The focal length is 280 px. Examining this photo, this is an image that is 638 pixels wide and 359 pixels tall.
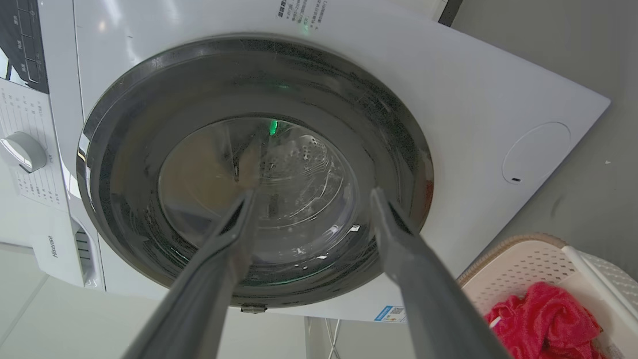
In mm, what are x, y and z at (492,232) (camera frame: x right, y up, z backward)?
(328, -100, -546)

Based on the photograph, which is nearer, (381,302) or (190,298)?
(190,298)

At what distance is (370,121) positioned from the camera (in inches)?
13.56

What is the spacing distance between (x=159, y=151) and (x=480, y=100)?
1.432 feet

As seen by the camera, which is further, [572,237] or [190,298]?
[572,237]

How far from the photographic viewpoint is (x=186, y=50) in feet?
0.95

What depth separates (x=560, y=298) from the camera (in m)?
0.41

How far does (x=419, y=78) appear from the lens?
1.211ft

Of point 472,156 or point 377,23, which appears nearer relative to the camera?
point 377,23

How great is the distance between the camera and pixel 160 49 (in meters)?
0.32

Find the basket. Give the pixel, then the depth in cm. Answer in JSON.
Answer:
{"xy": [524, 260], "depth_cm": 39.2}

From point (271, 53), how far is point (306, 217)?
1.021ft

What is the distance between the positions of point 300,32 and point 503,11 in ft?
2.08

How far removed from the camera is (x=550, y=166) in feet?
1.55

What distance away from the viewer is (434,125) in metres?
0.41

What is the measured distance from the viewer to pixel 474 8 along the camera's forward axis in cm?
78.3

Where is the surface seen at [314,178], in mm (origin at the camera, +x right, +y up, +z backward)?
(-8, 2, -480)

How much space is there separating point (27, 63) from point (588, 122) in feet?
2.57
